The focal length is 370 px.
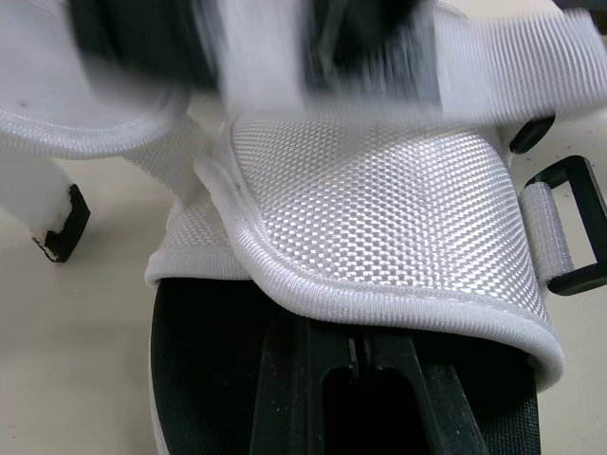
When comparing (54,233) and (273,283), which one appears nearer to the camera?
(273,283)

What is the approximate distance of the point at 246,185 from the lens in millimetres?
79

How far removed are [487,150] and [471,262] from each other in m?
0.03

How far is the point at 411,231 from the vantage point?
0.222ft

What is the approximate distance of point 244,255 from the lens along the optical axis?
71 millimetres

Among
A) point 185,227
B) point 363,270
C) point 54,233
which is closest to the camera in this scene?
point 363,270

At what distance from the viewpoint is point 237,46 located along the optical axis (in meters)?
0.07

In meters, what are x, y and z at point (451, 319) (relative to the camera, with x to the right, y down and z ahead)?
(0.024, 0.015, 0.061)

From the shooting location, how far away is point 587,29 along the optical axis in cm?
7.6

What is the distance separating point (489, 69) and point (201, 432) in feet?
0.33

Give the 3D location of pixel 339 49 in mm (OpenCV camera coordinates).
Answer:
(7, -36, 75)

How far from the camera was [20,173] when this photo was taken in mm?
127

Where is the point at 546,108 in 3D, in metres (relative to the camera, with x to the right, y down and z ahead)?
(0.053, -0.026, 0.081)

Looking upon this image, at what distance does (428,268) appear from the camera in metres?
0.06

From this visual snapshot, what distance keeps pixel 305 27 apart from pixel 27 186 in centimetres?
11.6

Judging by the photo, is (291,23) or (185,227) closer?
(291,23)

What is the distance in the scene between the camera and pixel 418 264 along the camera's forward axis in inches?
2.52

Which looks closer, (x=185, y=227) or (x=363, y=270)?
(x=363, y=270)

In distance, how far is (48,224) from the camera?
0.15m

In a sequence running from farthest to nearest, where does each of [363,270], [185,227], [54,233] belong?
1. [54,233]
2. [185,227]
3. [363,270]

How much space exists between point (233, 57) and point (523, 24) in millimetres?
64
